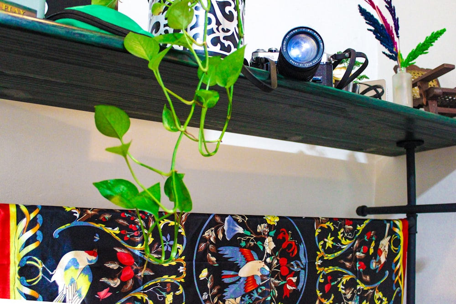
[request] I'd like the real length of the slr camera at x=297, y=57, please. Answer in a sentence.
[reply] My estimate is 11.8 cm.
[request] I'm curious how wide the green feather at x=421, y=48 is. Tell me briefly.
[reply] Probably around 2.5 cm.
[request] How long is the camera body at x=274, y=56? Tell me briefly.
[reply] Looks like 13.7 cm.
